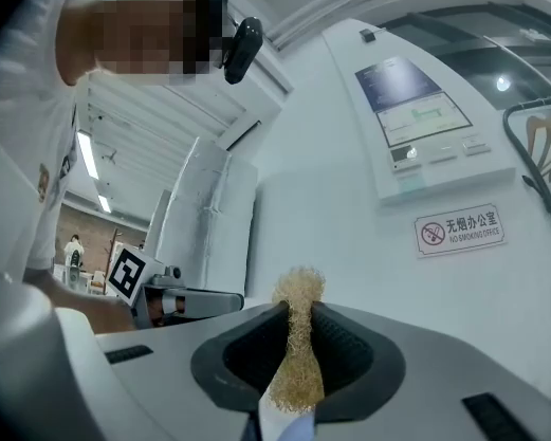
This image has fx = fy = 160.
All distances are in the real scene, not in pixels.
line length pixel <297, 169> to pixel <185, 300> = 71.4 cm
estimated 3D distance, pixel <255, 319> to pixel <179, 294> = 15.7 cm
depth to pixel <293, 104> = 107.2 cm
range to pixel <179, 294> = 18.1 cm
